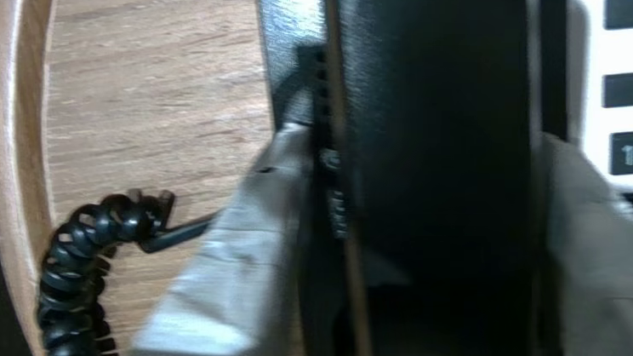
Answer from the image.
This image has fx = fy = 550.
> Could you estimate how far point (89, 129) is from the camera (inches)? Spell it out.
seven inches
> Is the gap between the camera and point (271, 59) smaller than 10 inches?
yes
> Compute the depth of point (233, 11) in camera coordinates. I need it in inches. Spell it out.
seven inches
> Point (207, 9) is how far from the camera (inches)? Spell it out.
seven inches
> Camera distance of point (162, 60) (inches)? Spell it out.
seven inches
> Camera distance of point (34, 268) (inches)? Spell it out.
eight inches
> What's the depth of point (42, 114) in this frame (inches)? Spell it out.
seven inches
